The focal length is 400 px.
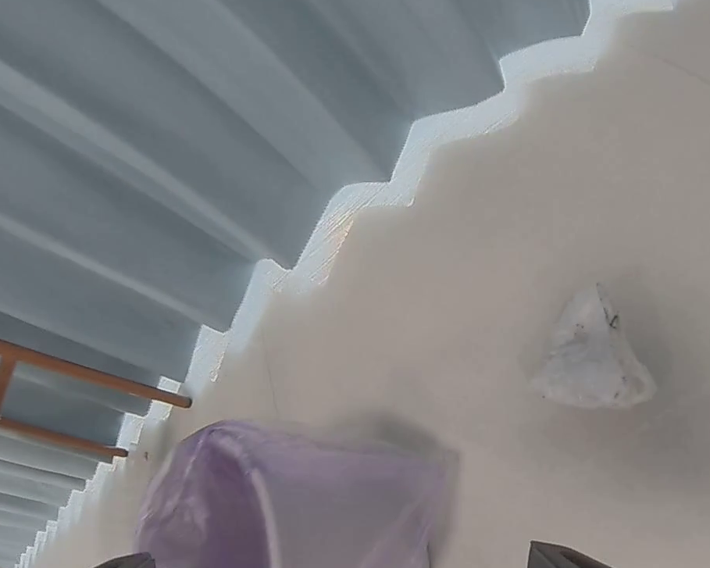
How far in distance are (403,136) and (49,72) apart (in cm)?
53.8

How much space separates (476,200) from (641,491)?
0.428 metres

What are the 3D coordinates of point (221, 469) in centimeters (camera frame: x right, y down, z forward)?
(-10.5, 14.2, 28.3)

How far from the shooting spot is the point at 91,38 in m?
0.449

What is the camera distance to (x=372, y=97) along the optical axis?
0.635 m

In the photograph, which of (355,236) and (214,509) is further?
(355,236)

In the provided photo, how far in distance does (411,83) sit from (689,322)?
20.69 inches

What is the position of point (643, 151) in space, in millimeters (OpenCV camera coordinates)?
(352, -176, 439)

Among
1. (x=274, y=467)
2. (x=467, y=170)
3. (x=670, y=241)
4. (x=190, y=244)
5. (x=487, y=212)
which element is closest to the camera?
(x=274, y=467)

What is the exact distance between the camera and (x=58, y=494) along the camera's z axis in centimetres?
99.5

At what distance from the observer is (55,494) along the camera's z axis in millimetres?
989

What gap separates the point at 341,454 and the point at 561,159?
0.471 m

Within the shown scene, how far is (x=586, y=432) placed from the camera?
13.33 inches

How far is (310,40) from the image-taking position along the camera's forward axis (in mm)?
541

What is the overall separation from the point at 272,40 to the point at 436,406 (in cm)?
50.4

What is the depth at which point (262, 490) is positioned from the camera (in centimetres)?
23.9

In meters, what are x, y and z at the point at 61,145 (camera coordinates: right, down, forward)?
(-0.452, -0.234, 0.544)

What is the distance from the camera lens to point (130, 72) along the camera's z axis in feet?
1.620

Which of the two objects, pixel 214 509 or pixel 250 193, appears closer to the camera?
pixel 214 509

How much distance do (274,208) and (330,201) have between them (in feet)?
0.402

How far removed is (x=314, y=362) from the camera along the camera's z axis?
24.81 inches

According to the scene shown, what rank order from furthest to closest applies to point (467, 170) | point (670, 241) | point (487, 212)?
point (467, 170), point (487, 212), point (670, 241)

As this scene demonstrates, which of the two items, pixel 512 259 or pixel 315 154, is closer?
pixel 512 259
